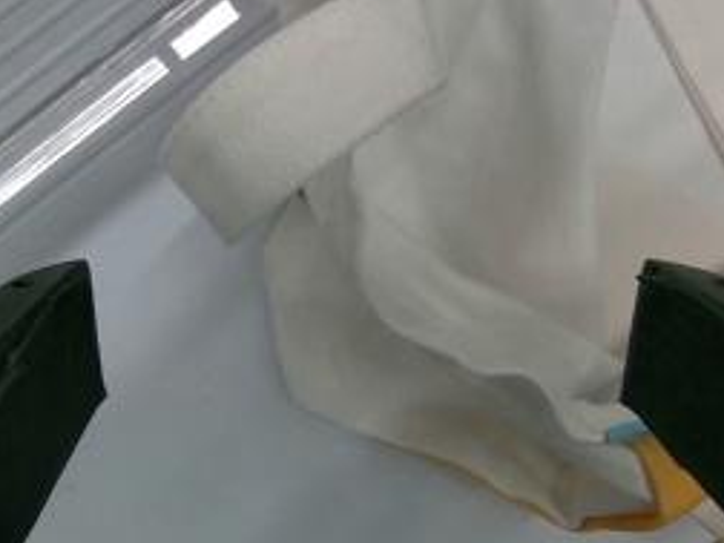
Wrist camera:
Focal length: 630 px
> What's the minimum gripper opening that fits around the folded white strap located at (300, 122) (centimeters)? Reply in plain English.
The width across the folded white strap located at (300, 122) works out to 2.2 centimeters.
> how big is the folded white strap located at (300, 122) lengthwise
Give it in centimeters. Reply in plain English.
The estimate for the length of the folded white strap located at (300, 122) is 5.6 centimeters.
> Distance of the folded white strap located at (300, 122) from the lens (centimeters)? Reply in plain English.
From where the picture was taken, the folded white strap located at (300, 122) is about 10.6 centimeters away.
